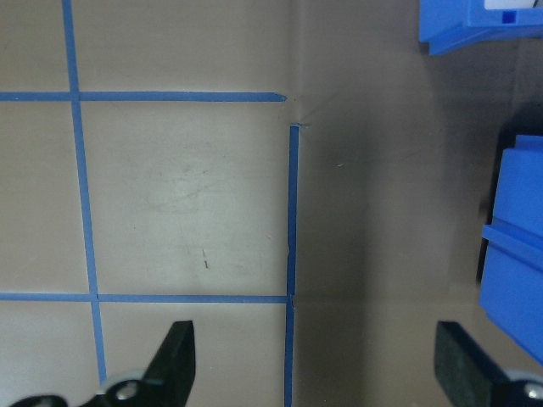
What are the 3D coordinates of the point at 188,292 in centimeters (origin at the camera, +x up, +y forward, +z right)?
(-10.8, 47.7, -10.5)

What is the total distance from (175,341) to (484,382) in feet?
0.297

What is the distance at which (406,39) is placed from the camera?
0.414 metres

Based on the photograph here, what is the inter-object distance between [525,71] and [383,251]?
9.73 inches

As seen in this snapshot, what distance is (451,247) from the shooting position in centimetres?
46.2

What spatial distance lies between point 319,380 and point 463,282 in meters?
0.216

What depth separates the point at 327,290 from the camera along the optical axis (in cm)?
47.5

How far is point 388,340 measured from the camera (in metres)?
0.488

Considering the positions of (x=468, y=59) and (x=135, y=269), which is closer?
(x=468, y=59)

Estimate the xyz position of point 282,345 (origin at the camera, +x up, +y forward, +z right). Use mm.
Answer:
(-177, 492, 9)

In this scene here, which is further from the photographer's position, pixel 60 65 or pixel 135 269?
pixel 135 269

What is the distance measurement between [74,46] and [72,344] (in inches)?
14.04

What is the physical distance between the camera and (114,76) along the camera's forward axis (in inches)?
16.72

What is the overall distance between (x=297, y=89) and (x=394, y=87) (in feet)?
0.346

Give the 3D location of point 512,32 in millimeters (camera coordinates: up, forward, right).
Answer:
(144, 327, 199)

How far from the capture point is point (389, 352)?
0.492 m

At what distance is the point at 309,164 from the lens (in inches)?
17.43

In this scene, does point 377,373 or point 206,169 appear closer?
point 206,169

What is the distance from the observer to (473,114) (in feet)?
1.409

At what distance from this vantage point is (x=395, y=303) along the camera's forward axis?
478 mm

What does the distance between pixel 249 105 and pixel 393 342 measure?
33.7 centimetres
